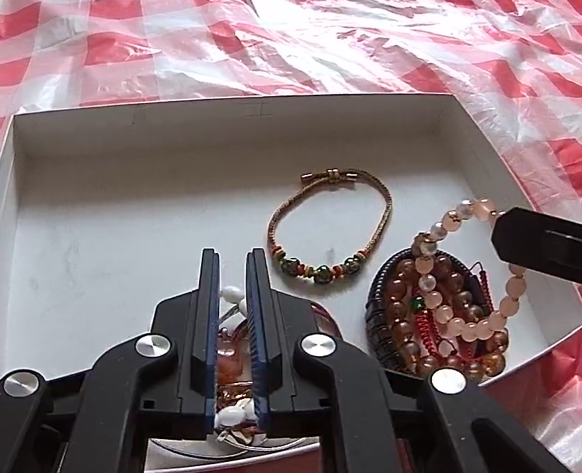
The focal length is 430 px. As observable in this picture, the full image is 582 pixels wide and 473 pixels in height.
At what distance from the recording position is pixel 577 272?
0.119 m

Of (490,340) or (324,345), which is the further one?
(490,340)

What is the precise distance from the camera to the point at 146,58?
304mm

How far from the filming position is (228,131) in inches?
9.53

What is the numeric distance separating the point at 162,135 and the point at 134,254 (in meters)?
0.073

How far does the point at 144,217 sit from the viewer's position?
0.705 feet

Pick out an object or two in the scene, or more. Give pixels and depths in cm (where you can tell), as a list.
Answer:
- shallow white cardboard tray (7, 202): 18.4 cm
- pale pink round-bead bracelet (471, 258)

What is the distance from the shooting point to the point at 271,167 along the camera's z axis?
0.250 meters

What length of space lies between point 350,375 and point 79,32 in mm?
380

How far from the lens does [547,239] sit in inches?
4.89

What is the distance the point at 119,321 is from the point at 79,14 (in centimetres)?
33.4

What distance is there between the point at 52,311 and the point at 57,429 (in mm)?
130

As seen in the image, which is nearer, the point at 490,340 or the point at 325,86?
the point at 490,340

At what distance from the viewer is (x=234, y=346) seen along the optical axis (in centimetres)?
17.0

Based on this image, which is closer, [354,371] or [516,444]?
[516,444]

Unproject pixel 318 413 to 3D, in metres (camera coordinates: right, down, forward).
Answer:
(0.006, 0.033, 0.075)

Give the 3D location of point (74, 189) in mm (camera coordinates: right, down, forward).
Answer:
(-118, -23, 213)

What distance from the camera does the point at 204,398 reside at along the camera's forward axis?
7.6 cm
